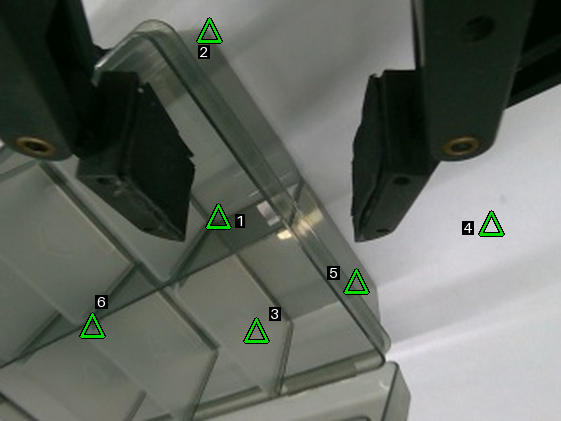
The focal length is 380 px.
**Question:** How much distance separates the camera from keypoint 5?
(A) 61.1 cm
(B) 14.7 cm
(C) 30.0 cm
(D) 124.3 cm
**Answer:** (B) 14.7 cm

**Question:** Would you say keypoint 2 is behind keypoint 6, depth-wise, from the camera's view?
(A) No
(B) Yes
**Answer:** (A) No

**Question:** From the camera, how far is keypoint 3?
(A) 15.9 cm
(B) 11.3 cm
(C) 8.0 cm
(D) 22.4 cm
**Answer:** (A) 15.9 cm

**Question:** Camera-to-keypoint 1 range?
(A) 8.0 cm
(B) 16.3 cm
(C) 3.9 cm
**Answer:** (B) 16.3 cm

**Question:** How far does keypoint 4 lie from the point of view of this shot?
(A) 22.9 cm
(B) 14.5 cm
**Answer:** (B) 14.5 cm

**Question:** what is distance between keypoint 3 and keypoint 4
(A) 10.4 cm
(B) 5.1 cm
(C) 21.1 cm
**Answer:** (A) 10.4 cm

